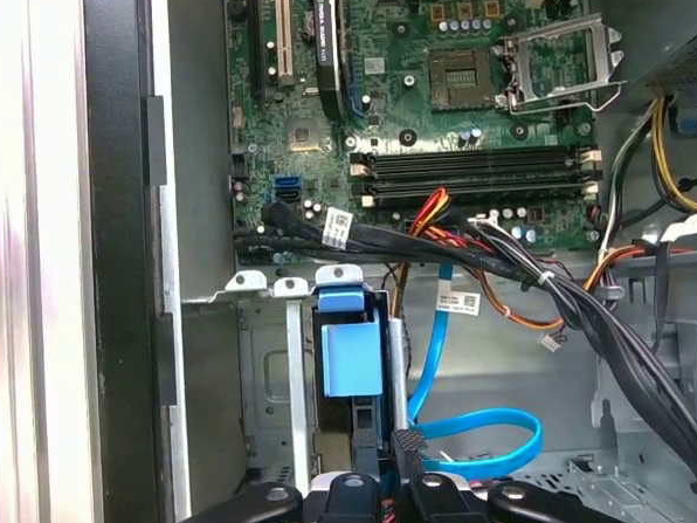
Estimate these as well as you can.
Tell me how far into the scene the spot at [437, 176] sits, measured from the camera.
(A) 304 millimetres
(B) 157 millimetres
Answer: (A)
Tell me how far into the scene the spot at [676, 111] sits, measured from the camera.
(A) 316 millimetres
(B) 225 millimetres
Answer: (A)
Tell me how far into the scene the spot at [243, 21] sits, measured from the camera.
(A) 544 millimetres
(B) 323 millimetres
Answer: (B)
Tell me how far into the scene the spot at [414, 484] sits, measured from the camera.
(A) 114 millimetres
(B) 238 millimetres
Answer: (A)
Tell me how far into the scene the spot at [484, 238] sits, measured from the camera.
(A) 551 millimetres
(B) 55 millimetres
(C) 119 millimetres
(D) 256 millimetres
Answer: (D)
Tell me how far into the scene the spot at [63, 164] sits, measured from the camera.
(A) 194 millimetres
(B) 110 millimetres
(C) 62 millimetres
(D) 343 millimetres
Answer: (D)
